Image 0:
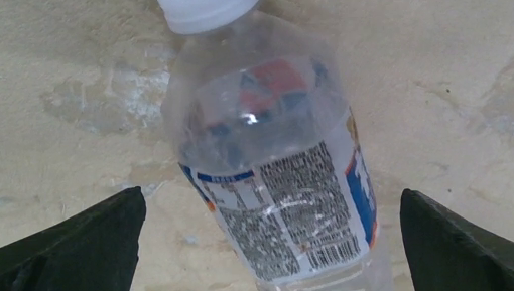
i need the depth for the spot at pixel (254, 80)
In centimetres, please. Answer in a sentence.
That's 13.5 cm.
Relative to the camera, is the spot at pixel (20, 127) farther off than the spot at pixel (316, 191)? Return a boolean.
True
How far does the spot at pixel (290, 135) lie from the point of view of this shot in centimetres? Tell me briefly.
13.6 cm from the camera.
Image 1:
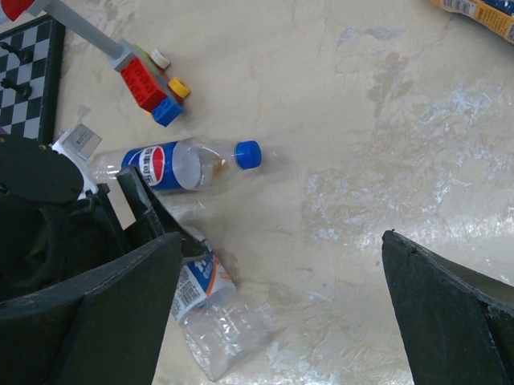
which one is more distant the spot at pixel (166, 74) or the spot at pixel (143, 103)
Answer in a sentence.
I'd go with the spot at pixel (166, 74).
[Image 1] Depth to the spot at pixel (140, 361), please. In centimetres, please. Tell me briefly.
About 10.7 cm.
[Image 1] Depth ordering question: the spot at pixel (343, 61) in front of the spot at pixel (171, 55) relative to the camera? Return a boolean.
True
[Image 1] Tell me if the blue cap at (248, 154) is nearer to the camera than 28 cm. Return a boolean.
False
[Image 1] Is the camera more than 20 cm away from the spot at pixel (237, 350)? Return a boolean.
True
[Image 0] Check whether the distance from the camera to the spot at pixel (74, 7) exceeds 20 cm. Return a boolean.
False
